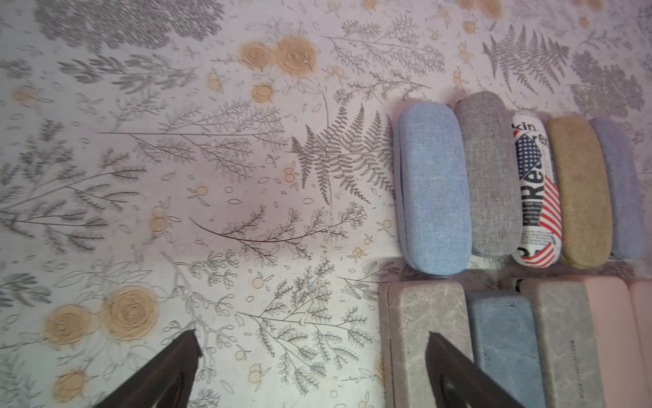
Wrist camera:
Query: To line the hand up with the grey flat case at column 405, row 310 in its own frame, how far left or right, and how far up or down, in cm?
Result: 7.1 cm right and 6.2 cm down
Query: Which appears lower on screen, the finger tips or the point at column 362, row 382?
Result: the point at column 362, row 382
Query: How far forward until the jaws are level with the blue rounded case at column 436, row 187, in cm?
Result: 12.9 cm
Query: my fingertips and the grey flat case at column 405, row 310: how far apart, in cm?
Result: 11.6 cm
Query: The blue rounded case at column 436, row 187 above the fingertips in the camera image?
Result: yes
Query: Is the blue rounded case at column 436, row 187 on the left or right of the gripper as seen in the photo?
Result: right
